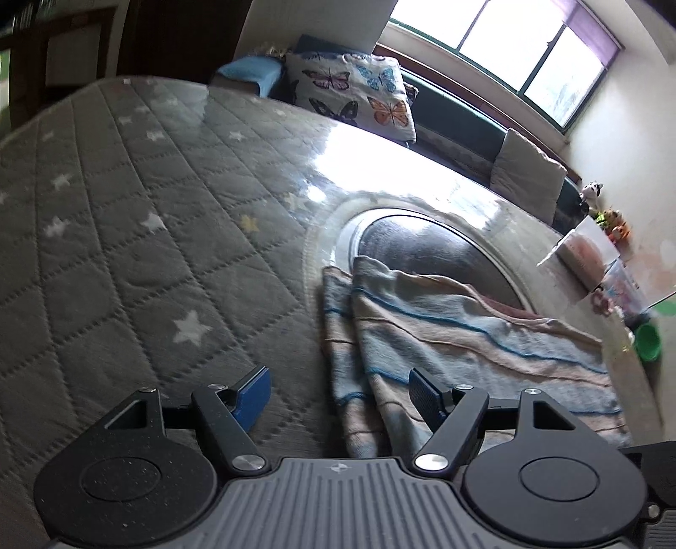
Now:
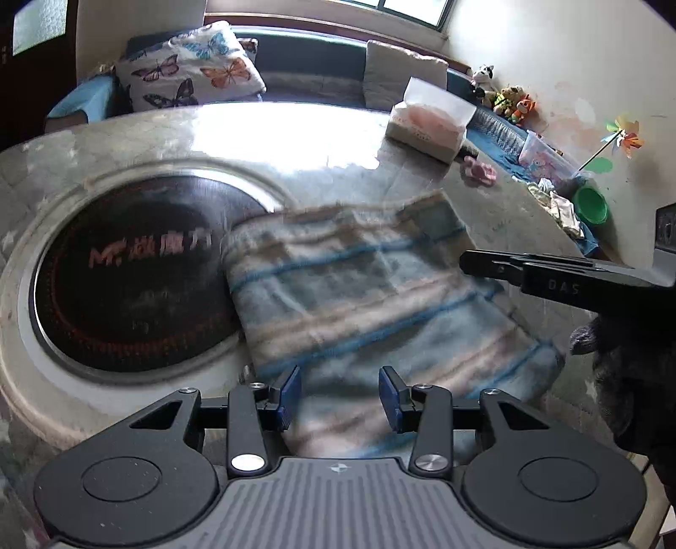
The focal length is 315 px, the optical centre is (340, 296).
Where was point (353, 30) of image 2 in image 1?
[495, 109]
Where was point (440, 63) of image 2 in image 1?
[561, 169]
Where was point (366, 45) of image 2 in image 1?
[506, 131]
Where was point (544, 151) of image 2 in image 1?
[624, 281]
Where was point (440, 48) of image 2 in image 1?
[560, 151]
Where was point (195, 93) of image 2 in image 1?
[357, 118]
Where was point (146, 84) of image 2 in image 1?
[315, 88]
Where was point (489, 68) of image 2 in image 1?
[598, 186]
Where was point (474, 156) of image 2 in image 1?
[601, 288]
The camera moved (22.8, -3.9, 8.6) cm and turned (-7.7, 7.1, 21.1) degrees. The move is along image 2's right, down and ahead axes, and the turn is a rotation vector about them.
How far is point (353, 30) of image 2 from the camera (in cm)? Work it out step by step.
Same point in image 1: (495, 109)
Lens distortion: too large to triangulate
Estimated depth ~ 163.1 cm
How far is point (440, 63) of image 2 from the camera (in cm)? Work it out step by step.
Same point in image 1: (561, 169)
Lens distortion: too large to triangulate
Estimated depth ~ 152.1 cm
